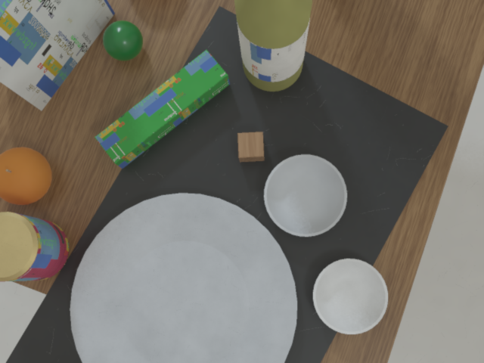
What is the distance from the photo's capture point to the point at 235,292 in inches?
29.11

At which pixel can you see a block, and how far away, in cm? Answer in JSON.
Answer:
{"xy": [250, 147], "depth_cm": 73.8}

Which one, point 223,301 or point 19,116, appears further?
point 19,116

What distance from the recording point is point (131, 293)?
74.5 cm

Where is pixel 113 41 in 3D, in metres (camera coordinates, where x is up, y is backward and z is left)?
(0.170, -0.749, 0.157)

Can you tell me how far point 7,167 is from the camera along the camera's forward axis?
2.343 feet

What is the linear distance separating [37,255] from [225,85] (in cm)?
30.3

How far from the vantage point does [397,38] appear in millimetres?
781

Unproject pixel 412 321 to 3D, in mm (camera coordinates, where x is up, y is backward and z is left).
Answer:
(-342, -1504, -416)

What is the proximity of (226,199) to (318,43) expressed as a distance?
0.231 meters

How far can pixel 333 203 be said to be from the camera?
742 mm

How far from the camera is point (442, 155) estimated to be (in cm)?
75.7

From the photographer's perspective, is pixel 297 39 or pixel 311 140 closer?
pixel 297 39

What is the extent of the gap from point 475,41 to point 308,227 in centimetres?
31.8

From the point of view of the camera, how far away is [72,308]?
730 millimetres

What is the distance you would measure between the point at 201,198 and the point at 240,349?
184 millimetres

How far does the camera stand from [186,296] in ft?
2.432

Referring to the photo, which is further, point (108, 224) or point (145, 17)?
point (145, 17)

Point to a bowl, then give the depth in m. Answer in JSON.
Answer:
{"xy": [350, 296], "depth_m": 0.732}
